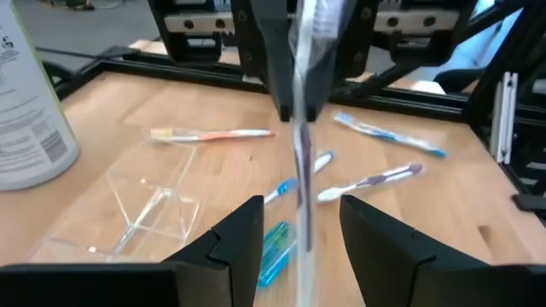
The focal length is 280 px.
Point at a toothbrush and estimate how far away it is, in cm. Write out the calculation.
Position in the image: (344, 118)
Edges: (334, 116), (445, 155)
Apparent size = √((445 - 334)² + (155 - 116)²) = 118 px
Actual size ≈ 18.5 cm
Distance from the camera = focal length · actual size / apparent size = 280 · 18.5 / 118 = 43.9 cm
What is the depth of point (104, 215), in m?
0.297
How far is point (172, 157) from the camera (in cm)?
37.5
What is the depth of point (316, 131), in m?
0.453
